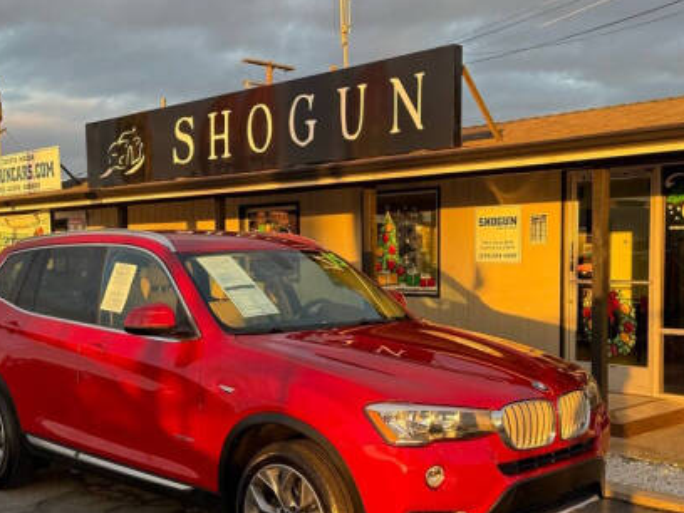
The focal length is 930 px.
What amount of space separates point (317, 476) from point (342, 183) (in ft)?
22.7

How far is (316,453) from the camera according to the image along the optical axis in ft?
14.0

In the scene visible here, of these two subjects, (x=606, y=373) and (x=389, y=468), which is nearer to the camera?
(x=389, y=468)

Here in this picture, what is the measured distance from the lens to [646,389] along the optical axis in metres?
9.86

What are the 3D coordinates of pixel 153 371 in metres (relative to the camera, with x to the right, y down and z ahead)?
(-1.04, 0.63, 5.08)

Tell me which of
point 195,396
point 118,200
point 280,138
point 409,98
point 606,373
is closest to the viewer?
point 195,396

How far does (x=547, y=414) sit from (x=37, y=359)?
331 cm

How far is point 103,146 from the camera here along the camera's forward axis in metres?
14.9

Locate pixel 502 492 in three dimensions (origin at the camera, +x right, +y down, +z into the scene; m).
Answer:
(0.71, 1.05, 4.06)

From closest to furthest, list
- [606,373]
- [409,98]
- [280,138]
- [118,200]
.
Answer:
[606,373] → [409,98] → [280,138] → [118,200]

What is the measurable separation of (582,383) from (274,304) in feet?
5.75

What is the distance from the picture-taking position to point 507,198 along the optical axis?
11.0 m

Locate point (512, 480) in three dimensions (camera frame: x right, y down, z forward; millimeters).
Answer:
(764, 1005, 4106)

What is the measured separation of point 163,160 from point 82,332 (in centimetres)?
811

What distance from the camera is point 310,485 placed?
4250 millimetres

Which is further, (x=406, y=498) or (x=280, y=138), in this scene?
(x=280, y=138)

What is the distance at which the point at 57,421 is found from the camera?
5.80 meters

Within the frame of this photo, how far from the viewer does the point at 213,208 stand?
1531 cm

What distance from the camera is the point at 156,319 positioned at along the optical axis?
15.8 ft

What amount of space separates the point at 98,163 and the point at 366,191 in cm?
481

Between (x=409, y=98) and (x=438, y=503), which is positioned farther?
(x=409, y=98)

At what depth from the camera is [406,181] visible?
38.5 feet

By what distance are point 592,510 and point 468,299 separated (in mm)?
5700
